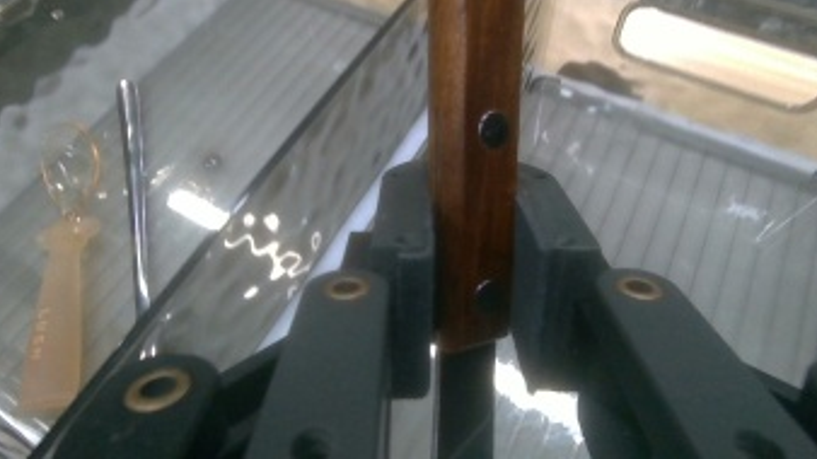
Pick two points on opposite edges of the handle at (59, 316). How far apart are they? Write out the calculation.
Physical size: about 7.9 cm
Opposite edges: (46, 412), (73, 220)
Size in the image = sqrt((73 - 46)^2 + (412 - 220)^2) = 194 px
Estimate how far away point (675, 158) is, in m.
0.244
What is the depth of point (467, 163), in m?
0.080
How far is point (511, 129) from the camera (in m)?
0.081
